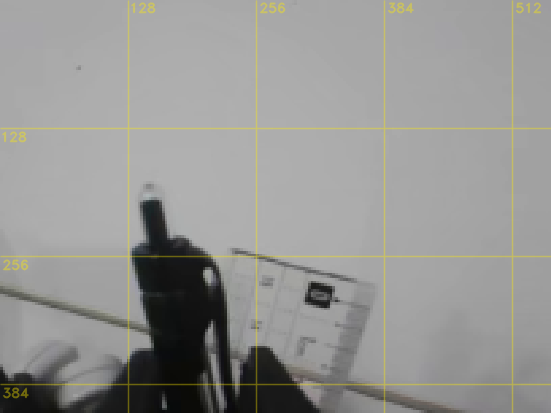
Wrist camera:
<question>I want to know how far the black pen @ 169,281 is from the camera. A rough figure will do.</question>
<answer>11 centimetres</answer>
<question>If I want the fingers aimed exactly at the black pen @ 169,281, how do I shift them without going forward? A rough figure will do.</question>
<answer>left: 1 centimetre and up: 2 centimetres</answer>
